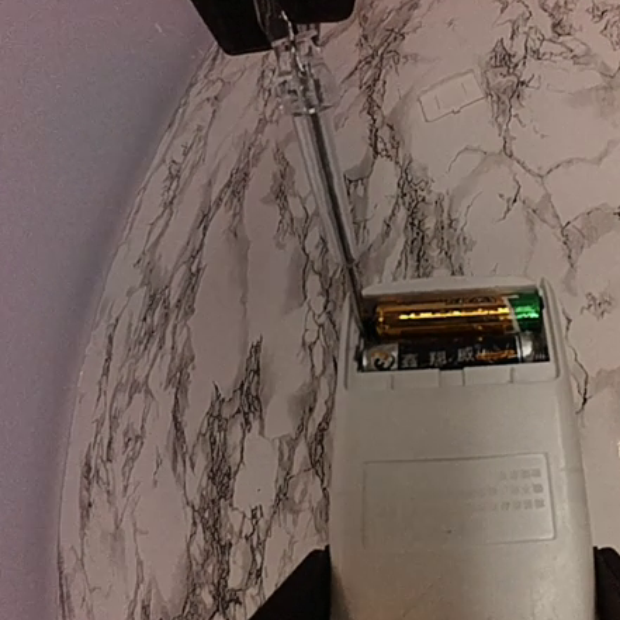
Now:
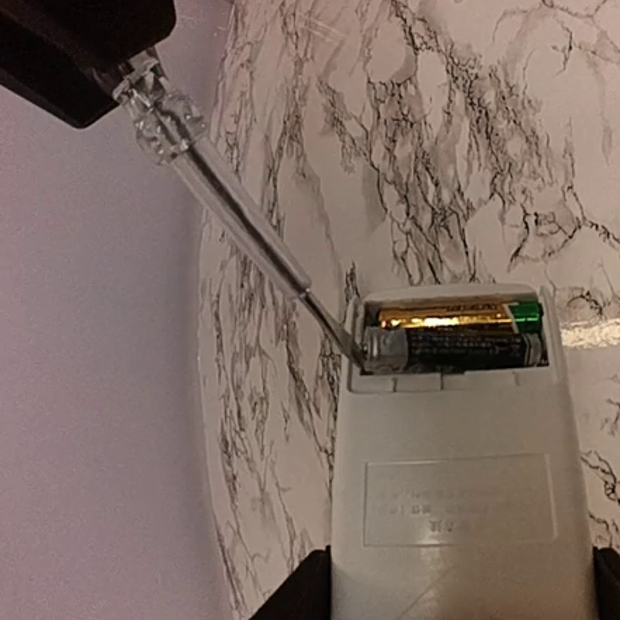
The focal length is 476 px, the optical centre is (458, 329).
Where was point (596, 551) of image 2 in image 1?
on the gripper
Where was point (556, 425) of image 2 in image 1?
moved
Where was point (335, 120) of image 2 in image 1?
[280, 192]
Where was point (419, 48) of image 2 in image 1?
[379, 153]
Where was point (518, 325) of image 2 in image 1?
moved
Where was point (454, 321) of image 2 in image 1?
moved
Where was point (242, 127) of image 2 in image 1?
[189, 161]
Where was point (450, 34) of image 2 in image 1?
[411, 150]
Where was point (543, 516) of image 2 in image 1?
moved
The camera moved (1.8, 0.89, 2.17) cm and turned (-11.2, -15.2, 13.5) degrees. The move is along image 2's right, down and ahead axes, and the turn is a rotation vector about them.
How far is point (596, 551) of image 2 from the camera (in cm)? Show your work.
Match in image 1: it moves with the camera, so can't triangulate
Estimated depth ≈ 8.8 cm
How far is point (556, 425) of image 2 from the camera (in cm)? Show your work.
Match in image 1: it moved, so can't triangulate
Estimated depth ≈ 9.8 cm
